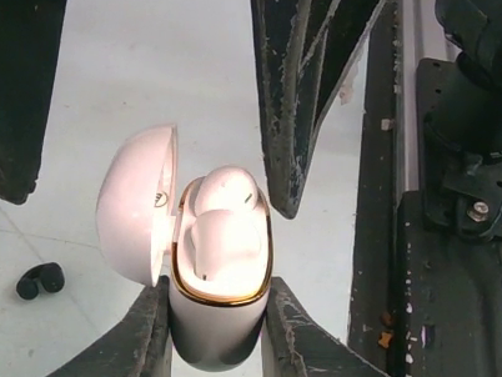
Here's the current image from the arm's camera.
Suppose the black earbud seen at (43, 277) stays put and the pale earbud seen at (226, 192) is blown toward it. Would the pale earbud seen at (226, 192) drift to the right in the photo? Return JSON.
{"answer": "no"}
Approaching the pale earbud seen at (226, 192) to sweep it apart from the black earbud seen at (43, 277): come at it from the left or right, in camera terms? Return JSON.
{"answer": "left"}
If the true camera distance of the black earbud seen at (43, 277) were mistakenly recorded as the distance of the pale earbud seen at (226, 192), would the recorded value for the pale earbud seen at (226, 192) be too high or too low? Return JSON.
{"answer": "too high"}
